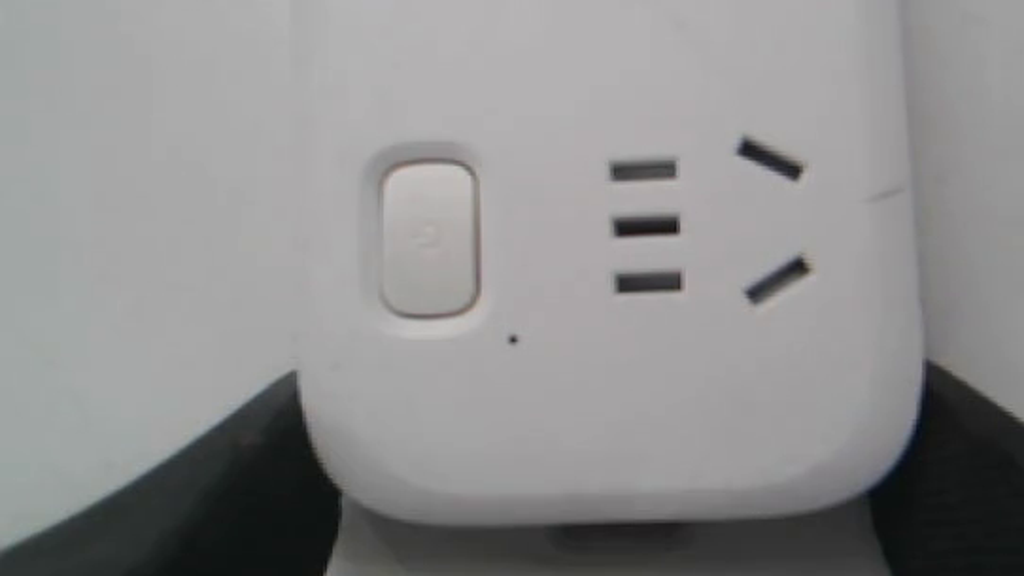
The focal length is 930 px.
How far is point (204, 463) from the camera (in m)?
0.094
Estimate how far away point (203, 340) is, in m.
0.134
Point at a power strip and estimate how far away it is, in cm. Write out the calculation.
Position in the image: (611, 252)
Opposite edges: (307, 170), (908, 161)
Size in the image = √((908 − 307)² + (170 − 161)²) = 601 px
Real size ≈ 6.4 cm
Depth = focal length × real size / size in the image = 930 × 6.4 / 601 = 9.9 cm
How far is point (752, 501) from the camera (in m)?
0.095
